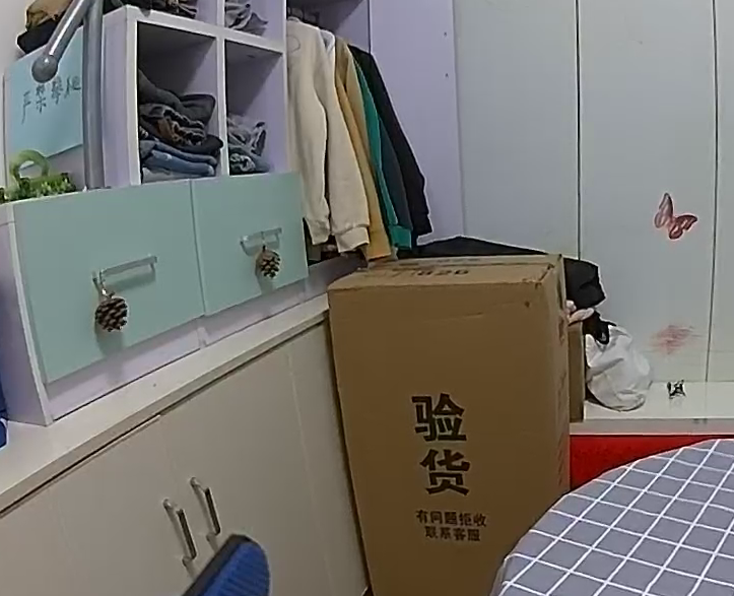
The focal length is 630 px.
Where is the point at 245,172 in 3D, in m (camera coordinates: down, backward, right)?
(-0.261, -1.275, -0.261)

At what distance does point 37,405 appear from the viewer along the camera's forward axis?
0.77 m

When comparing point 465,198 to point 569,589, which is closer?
point 569,589

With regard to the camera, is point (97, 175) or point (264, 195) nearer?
point (97, 175)

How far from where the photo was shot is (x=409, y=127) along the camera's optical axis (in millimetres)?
1786

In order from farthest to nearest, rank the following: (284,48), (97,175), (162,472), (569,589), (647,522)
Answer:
(284,48)
(97,175)
(162,472)
(647,522)
(569,589)

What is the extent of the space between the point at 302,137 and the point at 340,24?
2.071 feet

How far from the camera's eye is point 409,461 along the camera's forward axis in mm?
1274

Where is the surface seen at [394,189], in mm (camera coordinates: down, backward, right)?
(-257, -1471, 60)

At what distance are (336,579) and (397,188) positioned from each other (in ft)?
2.99

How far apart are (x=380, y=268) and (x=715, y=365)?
106.6cm

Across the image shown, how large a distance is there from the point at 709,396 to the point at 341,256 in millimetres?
1076

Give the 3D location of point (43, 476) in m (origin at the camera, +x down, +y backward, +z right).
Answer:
(0.188, -0.633, -0.386)

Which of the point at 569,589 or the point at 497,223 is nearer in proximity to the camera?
the point at 569,589

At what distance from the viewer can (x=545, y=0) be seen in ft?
5.42

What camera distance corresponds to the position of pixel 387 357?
4.074ft

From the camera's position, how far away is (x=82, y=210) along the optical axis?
83.0 centimetres

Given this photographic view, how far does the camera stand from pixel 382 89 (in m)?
1.65

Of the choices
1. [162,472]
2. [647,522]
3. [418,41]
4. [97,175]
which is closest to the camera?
[647,522]

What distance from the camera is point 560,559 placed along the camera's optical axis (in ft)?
1.55

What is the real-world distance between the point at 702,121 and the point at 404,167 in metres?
0.86

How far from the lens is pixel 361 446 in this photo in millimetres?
1311

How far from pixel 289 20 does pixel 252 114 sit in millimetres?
244
